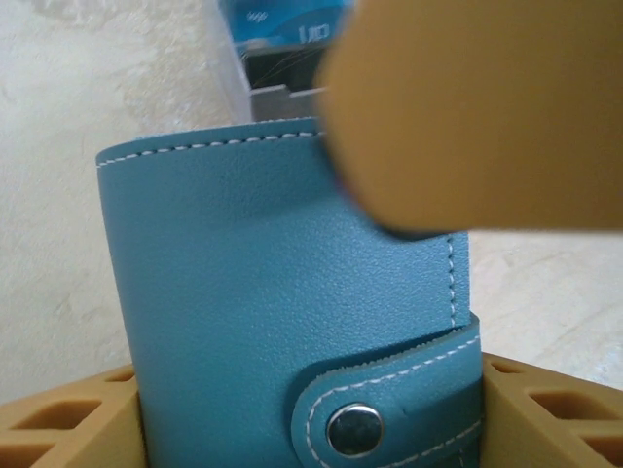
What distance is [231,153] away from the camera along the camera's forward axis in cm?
6.1

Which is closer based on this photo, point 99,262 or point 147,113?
point 99,262

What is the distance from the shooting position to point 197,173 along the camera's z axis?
0.061m

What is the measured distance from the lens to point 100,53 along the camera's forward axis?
0.270 metres

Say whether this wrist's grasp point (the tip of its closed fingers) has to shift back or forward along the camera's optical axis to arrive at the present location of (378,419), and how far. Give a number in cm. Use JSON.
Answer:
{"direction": "back", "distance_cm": 3.1}

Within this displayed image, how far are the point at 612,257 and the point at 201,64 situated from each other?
1.118ft

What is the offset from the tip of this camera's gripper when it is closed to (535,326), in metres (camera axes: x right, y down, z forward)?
(0.147, 0.027, 0.150)

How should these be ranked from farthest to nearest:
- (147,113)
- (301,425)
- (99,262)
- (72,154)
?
(147,113), (72,154), (99,262), (301,425)

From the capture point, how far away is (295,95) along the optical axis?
236 mm

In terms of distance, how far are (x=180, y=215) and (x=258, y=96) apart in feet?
0.603

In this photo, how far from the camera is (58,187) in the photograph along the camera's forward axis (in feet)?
0.724

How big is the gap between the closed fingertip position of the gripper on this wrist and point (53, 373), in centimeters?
15.4

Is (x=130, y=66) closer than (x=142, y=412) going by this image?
No

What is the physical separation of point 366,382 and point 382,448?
0.012 meters

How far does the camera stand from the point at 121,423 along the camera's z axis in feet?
0.221

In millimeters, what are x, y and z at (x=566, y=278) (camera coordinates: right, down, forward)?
(182, 33, 265)

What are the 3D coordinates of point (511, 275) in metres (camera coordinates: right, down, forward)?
(0.139, 0.030, 0.257)

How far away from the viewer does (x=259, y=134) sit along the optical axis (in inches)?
2.39

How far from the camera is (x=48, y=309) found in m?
0.192

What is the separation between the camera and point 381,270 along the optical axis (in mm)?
66

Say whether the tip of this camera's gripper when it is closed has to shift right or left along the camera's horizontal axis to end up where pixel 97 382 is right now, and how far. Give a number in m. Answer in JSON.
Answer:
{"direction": "left", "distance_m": 0.044}

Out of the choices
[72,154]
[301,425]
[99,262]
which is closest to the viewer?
[301,425]

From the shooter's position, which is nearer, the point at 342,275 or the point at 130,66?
the point at 342,275

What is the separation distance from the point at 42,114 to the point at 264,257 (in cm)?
25.2

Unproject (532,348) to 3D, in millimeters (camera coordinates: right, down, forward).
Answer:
(142, 73, 236)

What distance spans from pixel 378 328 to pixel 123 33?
31.1cm
